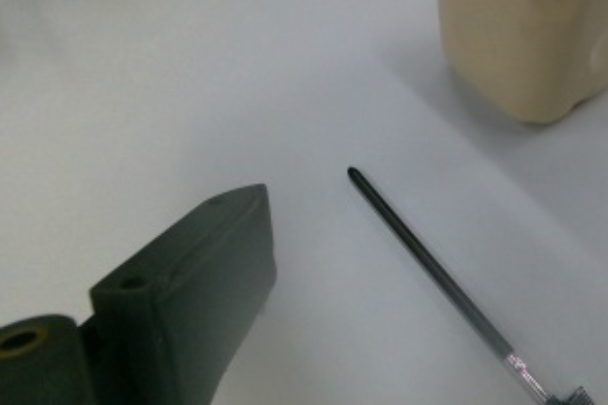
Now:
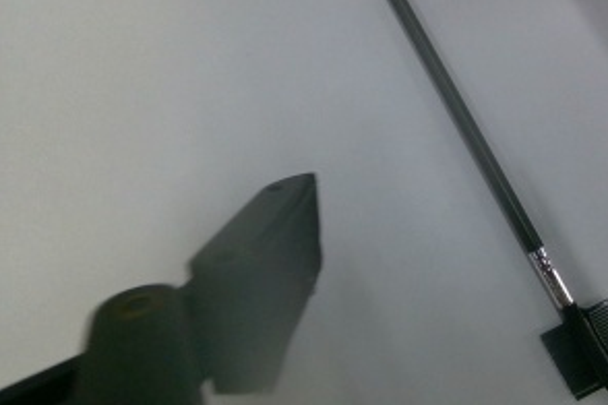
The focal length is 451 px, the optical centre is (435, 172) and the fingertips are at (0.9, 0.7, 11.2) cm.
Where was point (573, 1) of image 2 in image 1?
[491, 163]
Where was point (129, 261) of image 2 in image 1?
out of view
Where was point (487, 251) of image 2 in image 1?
[466, 366]
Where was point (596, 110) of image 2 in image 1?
[529, 236]
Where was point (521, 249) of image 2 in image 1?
[496, 358]
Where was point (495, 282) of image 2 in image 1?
[475, 392]
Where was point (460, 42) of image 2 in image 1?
[414, 205]
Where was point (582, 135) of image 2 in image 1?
[523, 256]
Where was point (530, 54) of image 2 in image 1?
[469, 204]
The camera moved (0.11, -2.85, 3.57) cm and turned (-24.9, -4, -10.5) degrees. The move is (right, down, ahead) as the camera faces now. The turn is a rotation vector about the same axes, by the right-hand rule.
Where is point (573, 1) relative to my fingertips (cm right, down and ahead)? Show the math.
Same point in image 1: (491, 163)
Lens distortion: small
Corrected for the turn = (491, 163) rotated by (24.9, 4, 10.5) degrees = (552, -33)
Shift in y = -33 - 1 = -34 px
Pixels from centre = -33 - 172 = -205 px
Depth = (focal length * move down - pixels from centre * move ahead) / shift = (451 * (-2.85) - (-205) * 3.57) / (-34) = (-1285.35 - (-731.85)) / (-34) = -553.5 / (-34) = 16.3 cm
Right of the camera = (x - centre x) * depth / focal length = (573 - 435) * 16.3 / 451 = 5.0 cm
Down from the camera = (y - centre y) * depth / focal length = (1 - 172) * 16.3 / 451 = -6.2 cm
Offset = (right, down, depth) - fingertips = (5.0, -6.2, 16.3) - (0.9, 0.7, 11.2) = (4.1, -6.9, 5.1) cm
Between the fingers? no
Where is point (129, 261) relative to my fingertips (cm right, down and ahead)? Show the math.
Same point in image 1: out of view, so can't triangulate
Depth by eye ≈ 16.2 cm
Right of the camera = (x - centre x) * depth / focal length = (129 - 435) * 16.2 / 451 = -11.0 cm
Down from the camera = (y - centre y) * depth / focal length = (261 - 172) * 16.2 / 451 = 3.2 cm
Offset = (right, down, depth) - fingertips = (-11.0, 3.2, 16.2) - (0.9, 0.7, 11.2) = (-11.9, 2.5, 5.0) cm
Between the fingers? no
